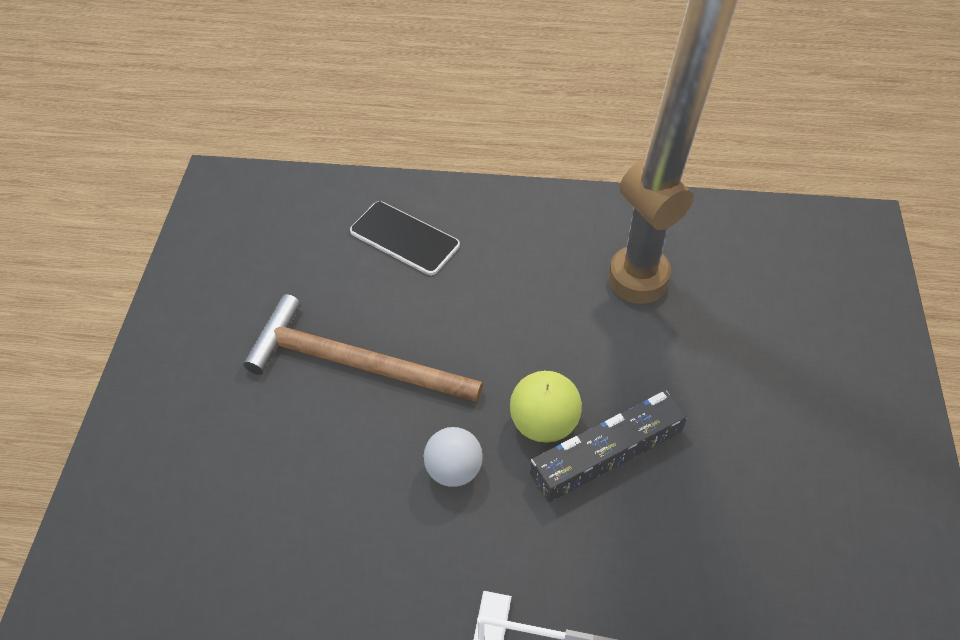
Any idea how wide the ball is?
6.4 centimeters
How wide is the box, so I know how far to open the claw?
5.0 centimeters
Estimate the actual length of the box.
19.0 centimeters
